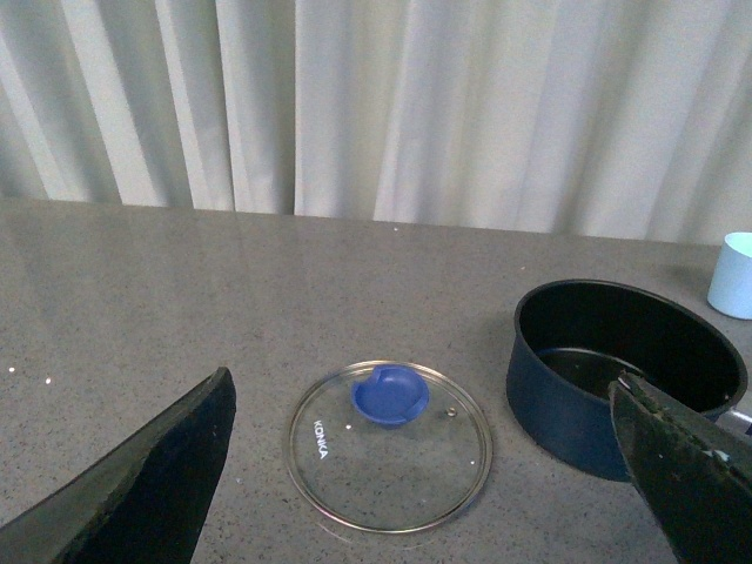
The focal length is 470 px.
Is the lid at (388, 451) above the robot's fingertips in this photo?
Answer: No.
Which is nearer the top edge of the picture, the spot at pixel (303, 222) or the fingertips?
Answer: The spot at pixel (303, 222) is closer to the top edge than the fingertips.
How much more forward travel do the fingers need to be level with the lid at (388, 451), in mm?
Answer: Around 182 mm forward.
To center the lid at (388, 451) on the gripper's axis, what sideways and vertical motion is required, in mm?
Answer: Move 2 mm right and 231 mm down.
